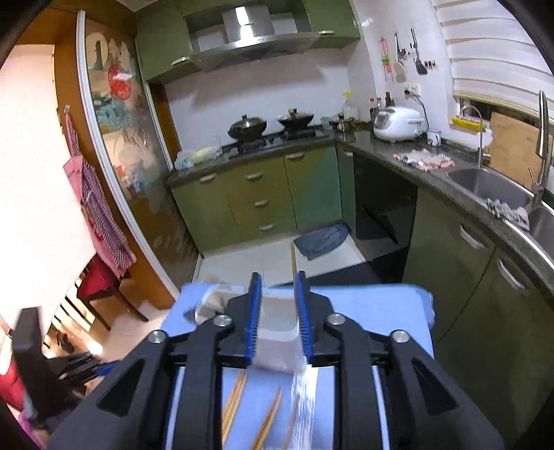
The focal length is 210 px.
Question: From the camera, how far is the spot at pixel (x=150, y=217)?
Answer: 1.18 meters.

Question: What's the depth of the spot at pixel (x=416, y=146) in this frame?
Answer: 0.93 meters.

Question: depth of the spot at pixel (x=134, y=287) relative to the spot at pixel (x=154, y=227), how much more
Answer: 0.48 meters.

